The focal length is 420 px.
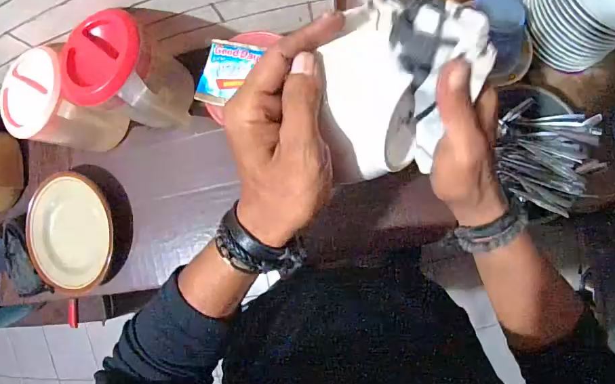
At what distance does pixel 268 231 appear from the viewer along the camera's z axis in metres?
0.278

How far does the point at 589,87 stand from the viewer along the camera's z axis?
590 mm

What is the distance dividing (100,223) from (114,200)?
0.149 ft

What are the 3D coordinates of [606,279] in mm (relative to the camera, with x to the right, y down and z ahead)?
(613, 186, 687)

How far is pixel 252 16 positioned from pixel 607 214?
735mm

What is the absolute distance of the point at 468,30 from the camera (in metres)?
0.229

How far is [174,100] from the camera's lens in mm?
672

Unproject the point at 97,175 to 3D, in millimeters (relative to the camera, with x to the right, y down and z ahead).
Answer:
(-356, -28, 639)

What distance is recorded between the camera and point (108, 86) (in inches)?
18.00

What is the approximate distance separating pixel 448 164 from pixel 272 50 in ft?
0.456

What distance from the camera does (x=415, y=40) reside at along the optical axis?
0.240 meters

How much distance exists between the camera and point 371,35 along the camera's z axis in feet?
0.885

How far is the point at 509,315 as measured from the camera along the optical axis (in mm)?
330

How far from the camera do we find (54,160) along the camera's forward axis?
703mm

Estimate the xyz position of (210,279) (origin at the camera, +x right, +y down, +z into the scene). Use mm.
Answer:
(-73, 64, 301)
